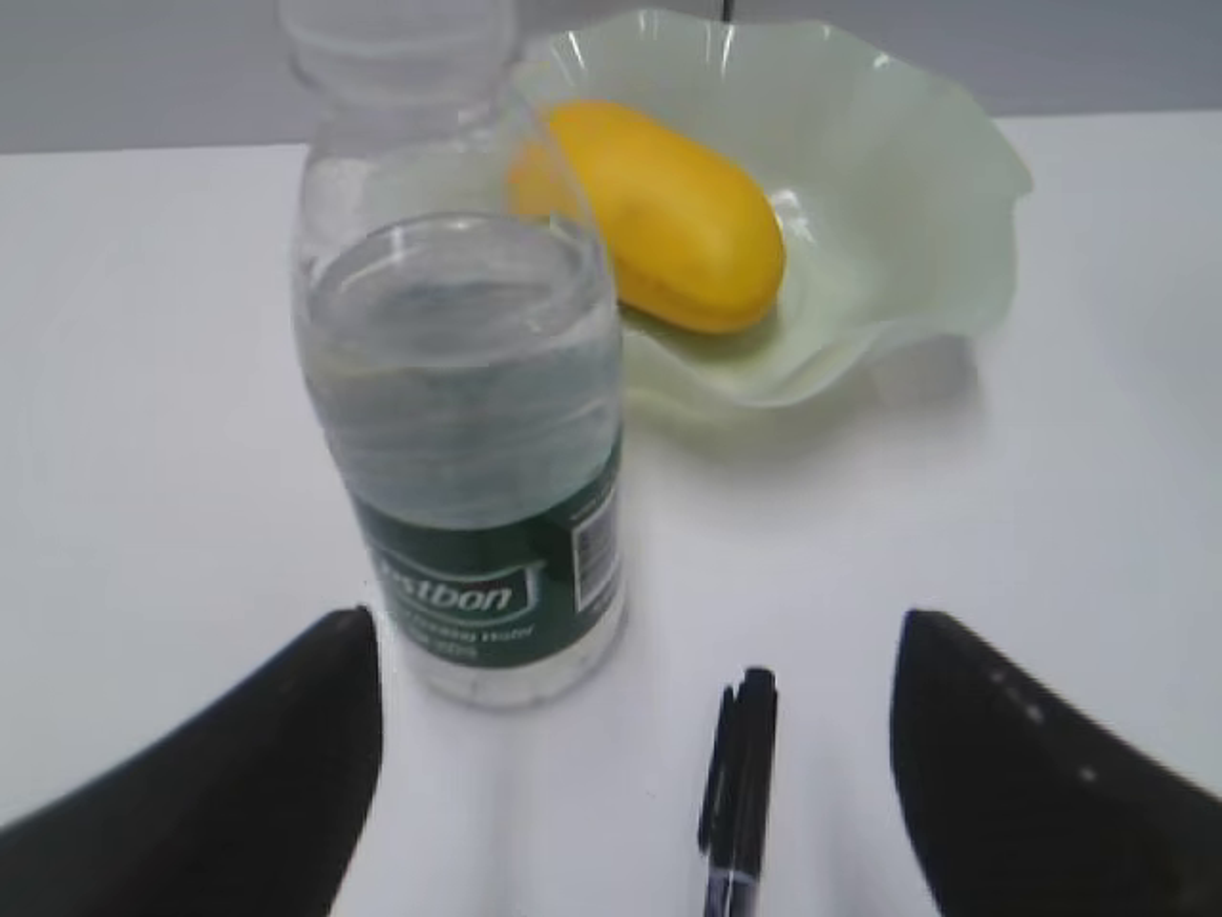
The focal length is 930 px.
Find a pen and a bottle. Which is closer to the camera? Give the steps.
Pen: pixel (732, 830), depth ~ 20.7 cm
Bottle: pixel (468, 545), depth ~ 16.9 cm
Compare the depths: 16.9 < 20.7
Answer: bottle
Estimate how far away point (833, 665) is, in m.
0.237
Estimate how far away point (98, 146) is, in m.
0.377
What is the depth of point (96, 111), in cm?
36.7
